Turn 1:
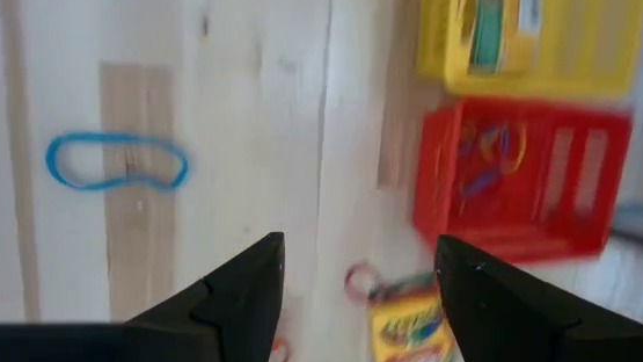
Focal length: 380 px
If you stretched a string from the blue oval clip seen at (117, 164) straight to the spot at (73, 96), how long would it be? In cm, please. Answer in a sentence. They're about 4.3 cm apart.
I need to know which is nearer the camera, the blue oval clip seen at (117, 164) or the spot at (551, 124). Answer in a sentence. I'd say the blue oval clip seen at (117, 164).
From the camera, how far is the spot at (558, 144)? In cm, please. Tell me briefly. Around 30.7 cm.
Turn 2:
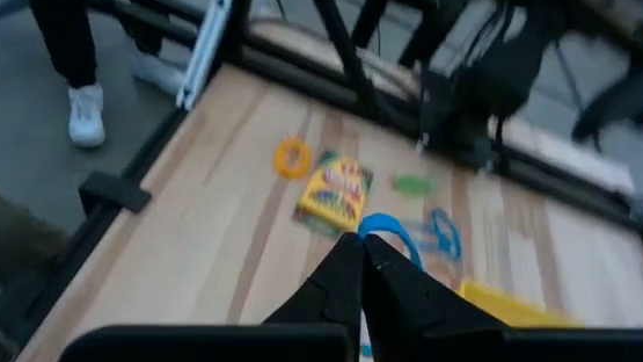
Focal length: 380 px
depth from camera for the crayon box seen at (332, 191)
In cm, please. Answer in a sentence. I'd say 44.5 cm.
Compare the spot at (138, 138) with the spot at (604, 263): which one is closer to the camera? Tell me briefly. Going with the spot at (604, 263).
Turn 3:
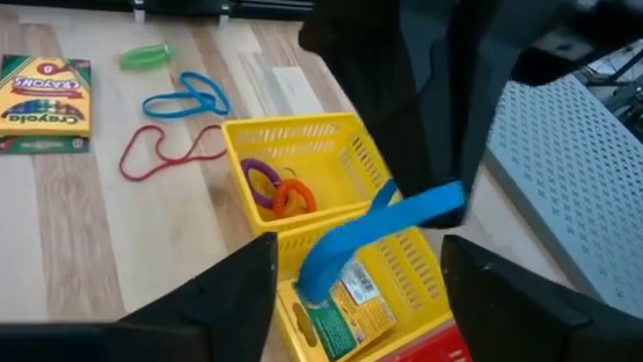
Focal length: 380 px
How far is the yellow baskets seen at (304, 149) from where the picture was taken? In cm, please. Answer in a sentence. It's about 40.4 cm away.
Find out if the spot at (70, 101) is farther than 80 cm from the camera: no
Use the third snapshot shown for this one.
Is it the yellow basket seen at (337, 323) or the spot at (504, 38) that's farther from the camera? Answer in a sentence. I'd go with the yellow basket seen at (337, 323).
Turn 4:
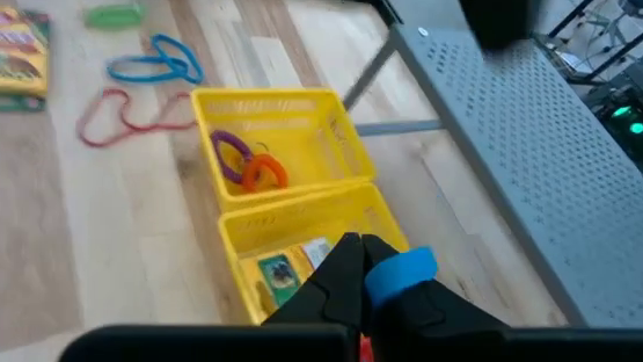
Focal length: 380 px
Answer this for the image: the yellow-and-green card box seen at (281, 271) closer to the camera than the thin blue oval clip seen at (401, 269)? no
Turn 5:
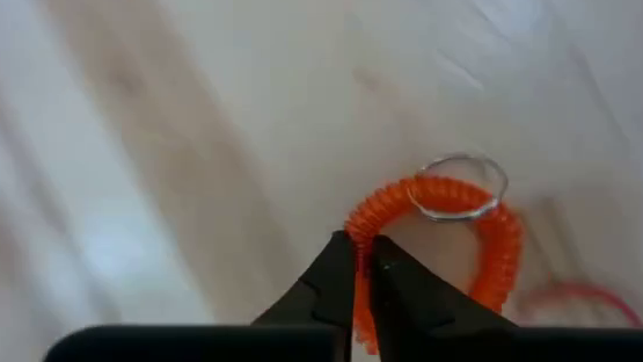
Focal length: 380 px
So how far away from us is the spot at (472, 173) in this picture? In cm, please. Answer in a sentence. The camera is 10.3 cm from the spot at (472, 173).
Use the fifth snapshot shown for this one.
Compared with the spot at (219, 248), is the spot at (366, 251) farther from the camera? no
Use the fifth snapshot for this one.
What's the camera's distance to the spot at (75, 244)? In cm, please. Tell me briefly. Estimated at 13.7 cm.
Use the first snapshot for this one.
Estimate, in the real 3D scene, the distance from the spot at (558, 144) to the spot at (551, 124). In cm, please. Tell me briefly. roughly 1.9 cm
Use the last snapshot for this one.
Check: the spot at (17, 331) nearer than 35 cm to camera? yes
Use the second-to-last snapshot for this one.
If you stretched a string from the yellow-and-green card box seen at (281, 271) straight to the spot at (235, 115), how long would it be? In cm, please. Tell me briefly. Estimated: 15.6 cm.
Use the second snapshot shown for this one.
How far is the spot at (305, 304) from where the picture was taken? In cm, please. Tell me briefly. Roughly 6.5 cm from the viewpoint.
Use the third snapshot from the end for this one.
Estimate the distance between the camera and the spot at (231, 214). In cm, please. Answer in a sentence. Its depth is about 35.6 cm.
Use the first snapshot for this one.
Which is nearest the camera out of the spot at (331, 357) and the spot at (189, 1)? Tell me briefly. Looks like the spot at (189, 1).
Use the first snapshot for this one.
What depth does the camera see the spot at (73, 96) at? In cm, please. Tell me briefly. About 20.7 cm from the camera.
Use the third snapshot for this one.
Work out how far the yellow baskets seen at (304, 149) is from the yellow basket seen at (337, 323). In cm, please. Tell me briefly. Looks like 18.9 cm.
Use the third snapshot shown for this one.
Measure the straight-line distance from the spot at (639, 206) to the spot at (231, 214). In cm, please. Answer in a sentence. The distance is about 36.1 cm.
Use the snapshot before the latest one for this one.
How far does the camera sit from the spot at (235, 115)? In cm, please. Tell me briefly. 35.3 cm or so.
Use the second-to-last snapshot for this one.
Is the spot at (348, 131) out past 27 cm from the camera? yes
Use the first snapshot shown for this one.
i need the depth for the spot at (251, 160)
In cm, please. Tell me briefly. Somewhere near 24.4 cm.
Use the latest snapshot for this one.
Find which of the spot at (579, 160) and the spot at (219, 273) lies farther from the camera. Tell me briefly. The spot at (219, 273), by depth.
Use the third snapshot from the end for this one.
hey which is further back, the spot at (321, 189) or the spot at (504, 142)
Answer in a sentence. That's the spot at (321, 189).
